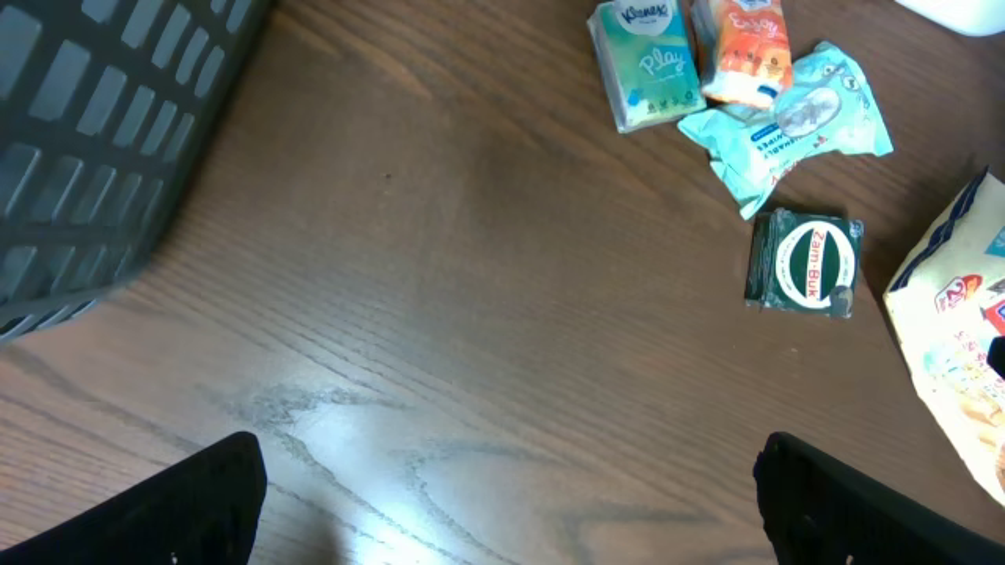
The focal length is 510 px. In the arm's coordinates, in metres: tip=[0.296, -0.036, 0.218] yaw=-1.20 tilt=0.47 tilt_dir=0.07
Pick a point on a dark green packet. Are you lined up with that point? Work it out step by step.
Dark green packet: pixel (804, 248)
Spot straight below the gripper: (451, 332)
Error right in the picture ≈ 0.221 m
Error up in the picture ≈ 0.056 m
Picture right, in the arm's axes = (cos(yaw), sin(yaw)) = (cos(-1.20), sin(-1.20)) = (0.362, -0.932)
Picture up, in the arm's axes = (-sin(yaw), cos(yaw)) = (0.932, 0.362)
Move = error right × picture right + error up × picture up = 0.221 × (0.362, -0.932) + 0.056 × (0.932, 0.362) = (0.132, -0.186) m
New position = tip + move = (0.296, -0.036) + (0.132, -0.186) = (0.428, -0.222) m
Distance to move = √(0.132² + (-0.186)²) = 0.228 m
Lined up (within 0.02 m)? 0.228 ≥ 0.02, so no
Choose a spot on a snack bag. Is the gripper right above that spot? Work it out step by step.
Snack bag: pixel (825, 118)
Spot straight below the gripper: (451, 332)
Error right in the picture ≈ 0.221 m
Error up in the picture ≈ 0.133 m
Picture right, in the arm's axes = (cos(yaw), sin(yaw)) = (cos(-1.20), sin(-1.20)) = (0.362, -0.932)
Picture up, in the arm's axes = (-sin(yaw), cos(yaw)) = (0.932, 0.362)
Move = error right × picture right + error up × picture up = 0.221 × (0.362, -0.932) + 0.133 × (0.932, 0.362) = (0.204, -0.158) m
New position = tip + move = (0.296, -0.036) + (0.204, -0.158) = (0.500, -0.194) m
Distance to move = √(0.204² + (-0.158)²) = 0.258 m
Lined up (within 0.02 m)? 0.258 ≥ 0.02, so no
